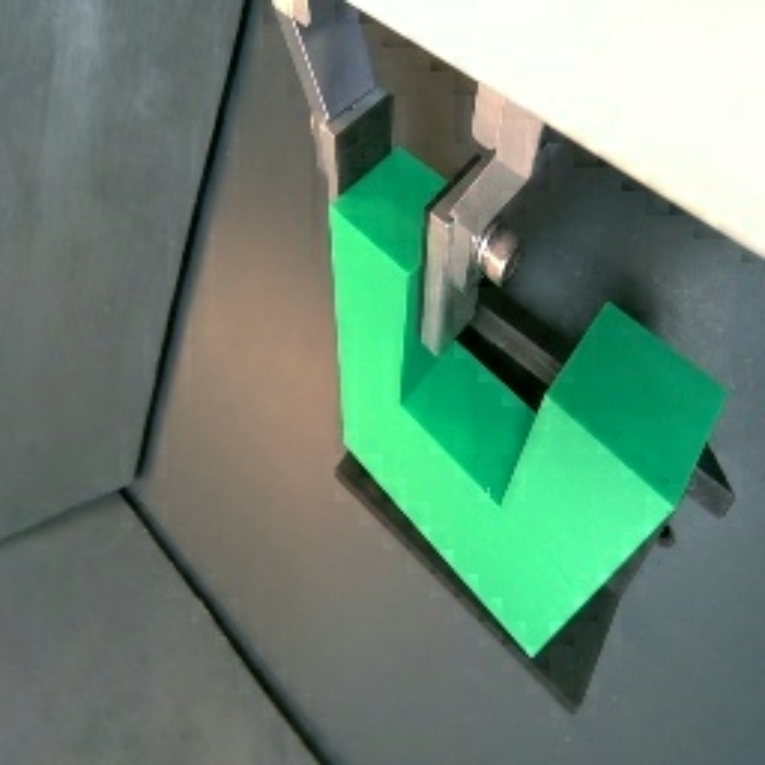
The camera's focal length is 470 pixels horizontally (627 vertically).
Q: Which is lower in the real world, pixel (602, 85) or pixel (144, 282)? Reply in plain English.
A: Pixel (144, 282) is lower.
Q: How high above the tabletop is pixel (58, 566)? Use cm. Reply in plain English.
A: It's 4.3 centimeters up.
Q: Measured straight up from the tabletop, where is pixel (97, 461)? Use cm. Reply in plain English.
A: It's 2.6 centimeters up.
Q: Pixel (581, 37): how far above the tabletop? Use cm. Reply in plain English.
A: It's 13.7 centimeters up.
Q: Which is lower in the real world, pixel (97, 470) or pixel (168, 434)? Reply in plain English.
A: It's pixel (168, 434).
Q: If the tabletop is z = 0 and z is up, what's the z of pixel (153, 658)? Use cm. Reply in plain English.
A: Its height is 3.3 centimeters.
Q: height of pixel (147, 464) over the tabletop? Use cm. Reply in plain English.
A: It's 0.0 centimeters up.
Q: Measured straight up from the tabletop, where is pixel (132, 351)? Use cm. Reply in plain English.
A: Its height is 2.0 centimeters.
